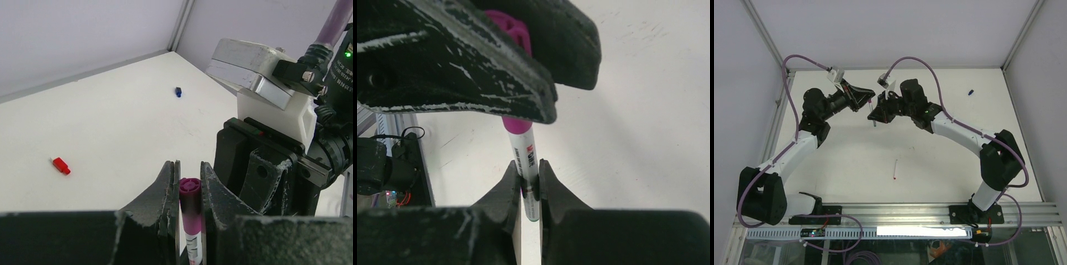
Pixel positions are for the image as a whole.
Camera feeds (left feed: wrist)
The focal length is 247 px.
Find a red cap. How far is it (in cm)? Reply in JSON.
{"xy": [59, 165], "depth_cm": 41.6}
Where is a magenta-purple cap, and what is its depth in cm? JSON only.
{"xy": [190, 195], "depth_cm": 12.2}
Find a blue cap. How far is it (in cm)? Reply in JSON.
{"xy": [178, 92], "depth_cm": 70.3}
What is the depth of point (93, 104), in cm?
55.4
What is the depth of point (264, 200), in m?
0.15
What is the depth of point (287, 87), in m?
0.13
